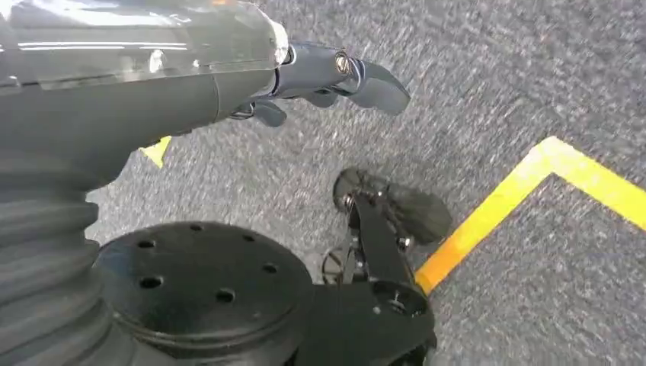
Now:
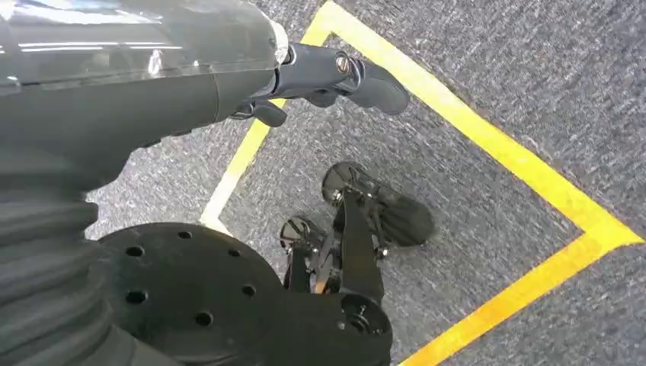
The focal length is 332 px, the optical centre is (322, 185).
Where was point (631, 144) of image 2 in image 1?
out of view
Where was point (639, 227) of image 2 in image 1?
out of view
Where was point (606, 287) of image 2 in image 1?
out of view
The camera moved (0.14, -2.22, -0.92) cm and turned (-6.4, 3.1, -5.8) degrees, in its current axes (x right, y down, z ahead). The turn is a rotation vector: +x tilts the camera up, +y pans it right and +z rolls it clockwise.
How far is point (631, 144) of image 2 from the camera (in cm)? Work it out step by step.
In image 1: out of view, so can't triangulate
Depth by eye: about 27.5 cm
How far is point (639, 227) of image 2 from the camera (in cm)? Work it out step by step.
In image 1: out of view, so can't triangulate
Depth by eye: about 28.7 cm
